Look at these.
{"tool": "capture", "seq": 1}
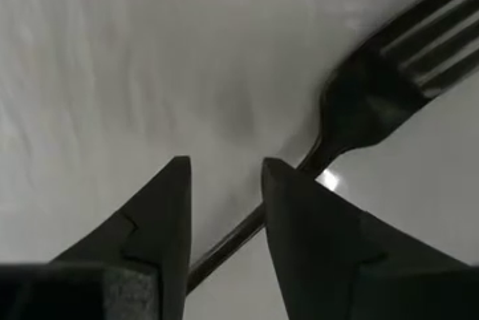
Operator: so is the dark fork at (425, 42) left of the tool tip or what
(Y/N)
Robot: N
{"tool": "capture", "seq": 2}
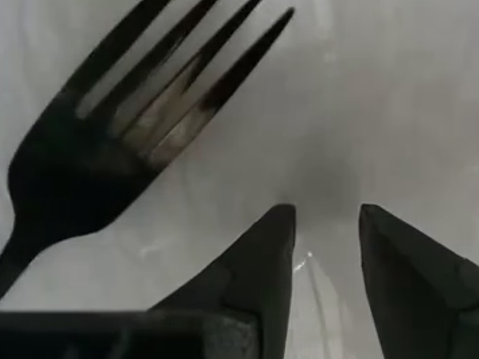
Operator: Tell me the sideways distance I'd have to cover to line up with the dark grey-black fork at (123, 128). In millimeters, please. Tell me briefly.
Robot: Around 42mm left.
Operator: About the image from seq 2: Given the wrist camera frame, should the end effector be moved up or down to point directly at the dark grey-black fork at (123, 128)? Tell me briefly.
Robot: Up, toward the dark grey-black fork at (123, 128).
